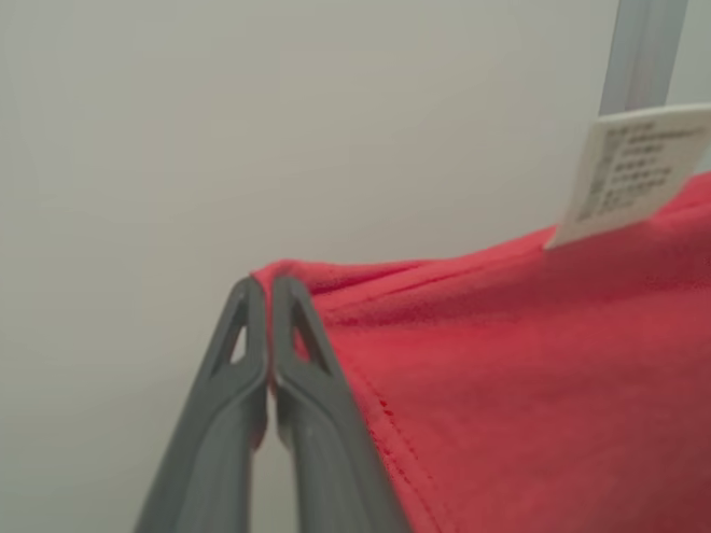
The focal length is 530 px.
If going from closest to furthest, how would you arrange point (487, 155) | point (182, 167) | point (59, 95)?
point (59, 95), point (182, 167), point (487, 155)

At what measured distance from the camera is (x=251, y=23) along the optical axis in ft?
0.943

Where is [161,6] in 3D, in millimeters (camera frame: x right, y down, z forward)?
(-102, -137, 263)

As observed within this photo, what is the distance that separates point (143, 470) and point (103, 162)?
21.9 cm

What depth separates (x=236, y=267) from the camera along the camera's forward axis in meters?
0.337

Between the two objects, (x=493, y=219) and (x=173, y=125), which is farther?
(x=493, y=219)

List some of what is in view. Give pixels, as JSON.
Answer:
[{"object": "white care label", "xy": [640, 168]}, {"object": "red garment", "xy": [615, 403]}]

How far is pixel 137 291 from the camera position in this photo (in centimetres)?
31.1

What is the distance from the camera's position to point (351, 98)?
0.332 meters

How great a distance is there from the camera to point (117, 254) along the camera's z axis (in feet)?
0.978

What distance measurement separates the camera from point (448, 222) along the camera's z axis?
40.1 centimetres

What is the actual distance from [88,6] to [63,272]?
0.146 metres

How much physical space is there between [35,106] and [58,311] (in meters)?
0.119

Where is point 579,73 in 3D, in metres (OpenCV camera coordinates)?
(0.164, -0.143, 0.412)

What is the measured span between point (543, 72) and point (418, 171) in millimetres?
117

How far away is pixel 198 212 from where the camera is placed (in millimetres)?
312

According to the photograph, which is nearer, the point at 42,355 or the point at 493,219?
the point at 42,355

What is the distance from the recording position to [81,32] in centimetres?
25.0
